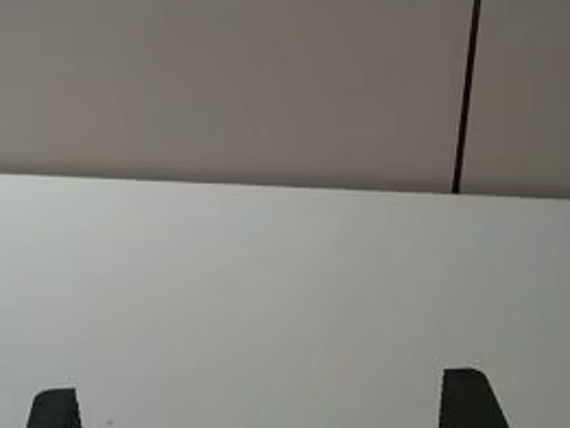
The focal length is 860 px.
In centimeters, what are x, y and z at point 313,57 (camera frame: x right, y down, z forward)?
(1.7, -9.6, 52.9)

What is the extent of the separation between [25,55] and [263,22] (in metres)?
0.15

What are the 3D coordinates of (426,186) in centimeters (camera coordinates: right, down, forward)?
(9.3, -1.8, 57.1)

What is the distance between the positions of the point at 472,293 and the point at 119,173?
0.817 feet

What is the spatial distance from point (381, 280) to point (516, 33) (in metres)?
0.17

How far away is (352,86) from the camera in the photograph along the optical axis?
21.16 inches

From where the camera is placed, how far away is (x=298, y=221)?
1.729 ft

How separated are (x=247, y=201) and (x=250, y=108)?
0.06 metres

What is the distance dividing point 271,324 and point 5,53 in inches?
9.93

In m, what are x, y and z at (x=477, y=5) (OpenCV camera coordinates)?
(0.113, -0.123, 0.508)

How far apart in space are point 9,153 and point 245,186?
16.4cm

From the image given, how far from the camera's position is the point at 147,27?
525 mm

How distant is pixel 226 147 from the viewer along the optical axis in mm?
566

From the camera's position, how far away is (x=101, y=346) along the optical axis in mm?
433

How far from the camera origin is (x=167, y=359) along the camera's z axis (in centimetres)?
42.5

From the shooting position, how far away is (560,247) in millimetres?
507

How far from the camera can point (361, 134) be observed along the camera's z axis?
1.820 ft

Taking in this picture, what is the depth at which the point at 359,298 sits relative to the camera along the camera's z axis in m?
0.47
